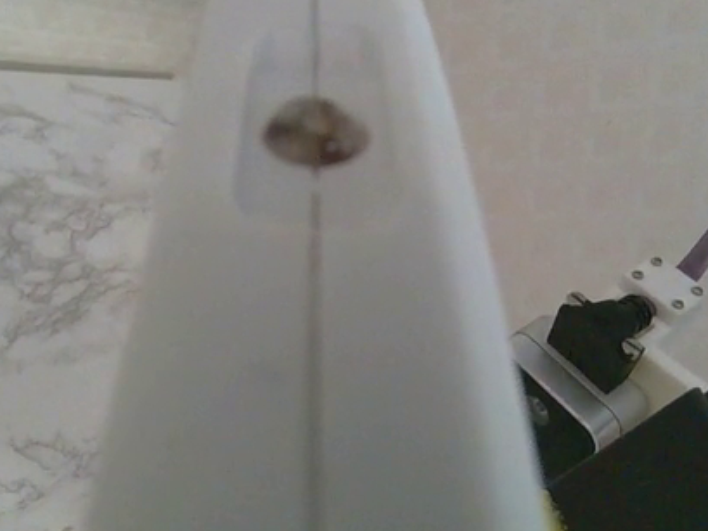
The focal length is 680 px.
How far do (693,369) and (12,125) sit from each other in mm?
639

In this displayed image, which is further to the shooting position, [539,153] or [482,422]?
[539,153]

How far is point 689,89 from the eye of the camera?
1.978ft

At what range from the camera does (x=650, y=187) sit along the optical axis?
0.63 meters

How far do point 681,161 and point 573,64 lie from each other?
0.13 meters

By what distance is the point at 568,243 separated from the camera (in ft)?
2.21

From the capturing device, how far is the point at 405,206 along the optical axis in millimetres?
68

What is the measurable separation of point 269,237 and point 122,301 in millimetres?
468

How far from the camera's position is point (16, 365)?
40.9 cm

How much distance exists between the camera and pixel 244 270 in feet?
0.20

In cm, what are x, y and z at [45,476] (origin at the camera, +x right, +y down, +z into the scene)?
(-17.7, 12.1, 37.3)

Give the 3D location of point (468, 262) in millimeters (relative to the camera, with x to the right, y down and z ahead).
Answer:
(11, 0, 66)

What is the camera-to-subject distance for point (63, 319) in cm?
45.6

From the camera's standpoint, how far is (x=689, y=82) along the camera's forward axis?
0.60 metres

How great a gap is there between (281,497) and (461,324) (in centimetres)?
2.2

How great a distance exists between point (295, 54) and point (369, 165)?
0.80 inches

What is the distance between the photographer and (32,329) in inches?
17.15

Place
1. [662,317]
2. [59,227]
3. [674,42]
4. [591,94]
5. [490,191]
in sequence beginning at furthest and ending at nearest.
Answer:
[490,191] > [591,94] > [674,42] > [59,227] > [662,317]

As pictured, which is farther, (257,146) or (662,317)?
(662,317)

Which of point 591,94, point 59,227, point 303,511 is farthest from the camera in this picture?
point 591,94

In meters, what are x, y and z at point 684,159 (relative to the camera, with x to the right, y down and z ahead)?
(0.289, -0.091, 0.613)

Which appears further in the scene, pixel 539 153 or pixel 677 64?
pixel 539 153
